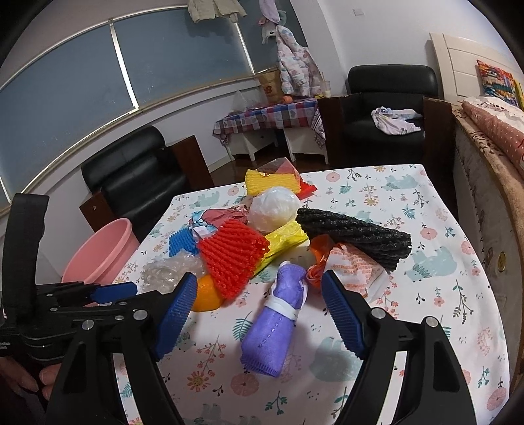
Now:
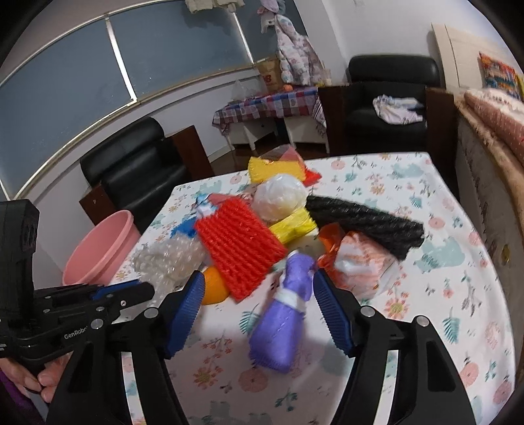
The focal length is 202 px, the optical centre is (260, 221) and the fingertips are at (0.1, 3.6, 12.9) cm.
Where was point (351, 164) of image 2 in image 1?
[346, 176]
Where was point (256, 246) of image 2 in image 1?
[250, 256]
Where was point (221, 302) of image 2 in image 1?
[215, 309]
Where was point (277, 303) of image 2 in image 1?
[268, 311]
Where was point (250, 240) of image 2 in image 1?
[243, 251]
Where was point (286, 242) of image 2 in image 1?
[279, 252]
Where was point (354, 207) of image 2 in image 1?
[343, 219]
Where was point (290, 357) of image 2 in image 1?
[280, 362]
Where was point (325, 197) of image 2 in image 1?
[315, 210]
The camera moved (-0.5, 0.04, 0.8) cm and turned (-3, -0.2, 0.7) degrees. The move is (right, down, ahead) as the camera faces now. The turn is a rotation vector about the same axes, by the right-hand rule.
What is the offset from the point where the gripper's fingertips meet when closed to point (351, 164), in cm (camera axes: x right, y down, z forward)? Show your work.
Same point in image 1: (346, 176)
Lens distortion: too large to triangulate
Depth ≈ 29.6 cm
Right of the camera ≈ 14.8 cm
Down from the camera ≈ -9.3 cm
From the fingertips = (right, down, depth) - fingertips = (14.8, -9.3, 29.6) - (0.1, 3.6, 12.9) = (14.7, -12.9, 16.7) cm
If I closed now, would that point be between the fingertips? no
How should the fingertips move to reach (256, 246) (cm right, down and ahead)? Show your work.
Same point in image 1: (250, 256)
Lens distortion: small
Corrected for the turn = (250, 256) rotated by (3, 0.2, -0.7) degrees = (251, 245)
Shift in x = 251 - 256 = -5 px, too small to triangulate
Depth ≈ 18.1 cm
Right of the camera = (x - centre x) * depth / focal length = (256 - 260) * 18.1 / 202 = -0.4 cm
Down from the camera = (y - centre y) * depth / focal length = (246 - 221) * 18.1 / 202 = 2.2 cm
From the fingertips = (right, down, depth) - fingertips = (-0.4, 2.2, 18.1) - (0.1, 3.6, 12.9) = (-0.5, -1.4, 5.2) cm
If I closed now, would that point be between the fingertips? no
